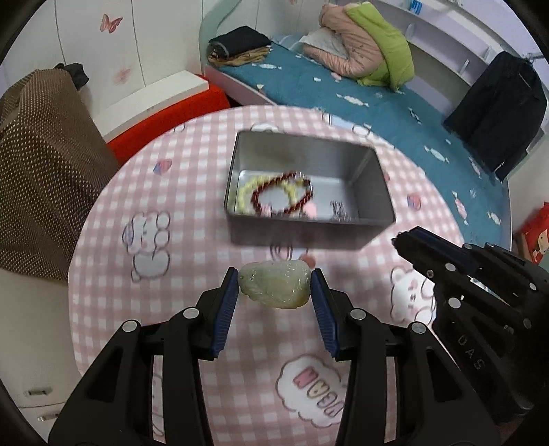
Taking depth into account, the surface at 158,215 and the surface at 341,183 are 0.223 m apart.
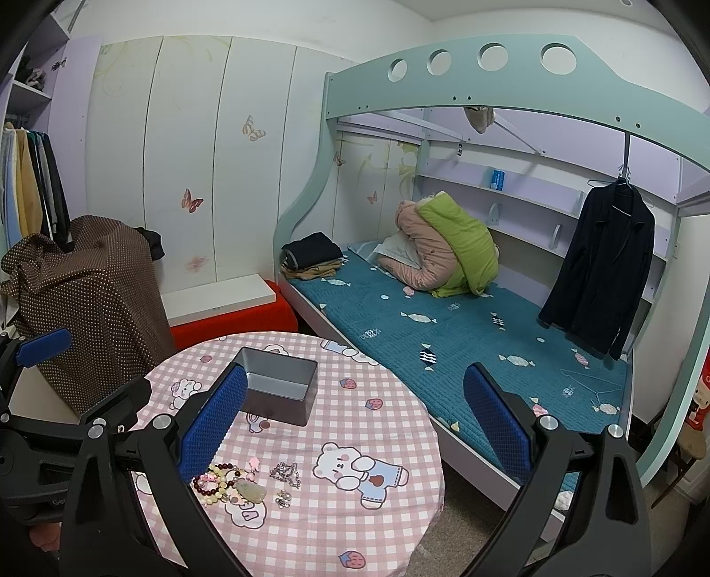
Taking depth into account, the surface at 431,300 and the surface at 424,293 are 0.075 m apart.
